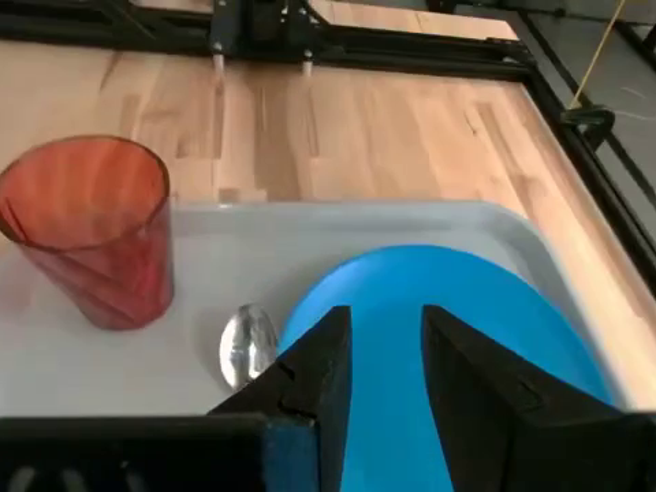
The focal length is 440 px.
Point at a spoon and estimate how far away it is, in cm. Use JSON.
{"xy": [249, 339], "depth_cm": 30.6}
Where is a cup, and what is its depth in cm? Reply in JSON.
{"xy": [78, 197], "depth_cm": 27.6}
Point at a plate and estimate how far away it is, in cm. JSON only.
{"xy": [401, 278], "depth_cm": 36.5}
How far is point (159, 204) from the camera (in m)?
0.247
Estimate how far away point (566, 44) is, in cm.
260.9
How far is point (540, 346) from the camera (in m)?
0.349
